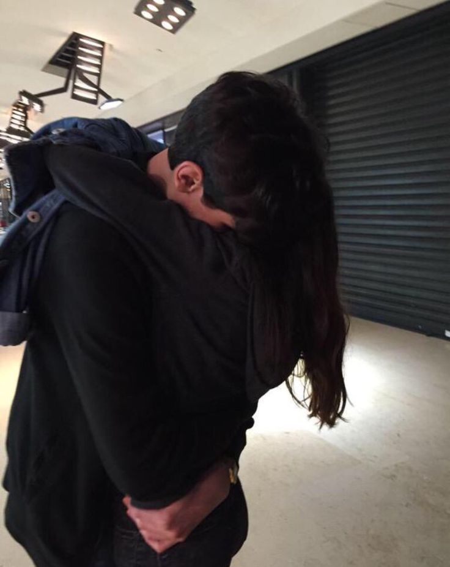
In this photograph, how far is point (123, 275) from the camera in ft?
2.05

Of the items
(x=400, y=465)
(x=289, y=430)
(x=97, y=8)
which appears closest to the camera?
(x=400, y=465)

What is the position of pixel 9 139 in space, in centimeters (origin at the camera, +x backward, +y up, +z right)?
(-640, 193, -291)

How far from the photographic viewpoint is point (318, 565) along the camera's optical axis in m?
1.78

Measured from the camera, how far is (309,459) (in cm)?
246

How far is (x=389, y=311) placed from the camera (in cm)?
450

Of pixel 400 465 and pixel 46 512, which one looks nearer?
pixel 46 512

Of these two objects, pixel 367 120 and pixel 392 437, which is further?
pixel 367 120

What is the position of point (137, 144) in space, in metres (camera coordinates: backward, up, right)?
(-0.81, 0.24, -0.15)

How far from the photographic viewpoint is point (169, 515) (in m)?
0.71

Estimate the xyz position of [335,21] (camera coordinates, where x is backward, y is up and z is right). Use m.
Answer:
(-3.37, 1.86, 0.79)

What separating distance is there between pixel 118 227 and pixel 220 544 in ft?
1.87

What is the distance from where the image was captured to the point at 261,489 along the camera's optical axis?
224cm

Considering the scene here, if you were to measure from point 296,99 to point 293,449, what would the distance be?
2.20m

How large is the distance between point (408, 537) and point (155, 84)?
5396 millimetres

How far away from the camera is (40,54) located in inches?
190

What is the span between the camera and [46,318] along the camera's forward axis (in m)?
0.67

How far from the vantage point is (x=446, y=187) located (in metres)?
3.79

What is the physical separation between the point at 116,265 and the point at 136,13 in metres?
3.41

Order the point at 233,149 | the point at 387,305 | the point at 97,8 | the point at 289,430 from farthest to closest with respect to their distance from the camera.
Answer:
the point at 387,305 → the point at 97,8 → the point at 289,430 → the point at 233,149

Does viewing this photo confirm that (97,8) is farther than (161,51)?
No

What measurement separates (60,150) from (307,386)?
2.25ft

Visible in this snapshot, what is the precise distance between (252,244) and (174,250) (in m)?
0.12
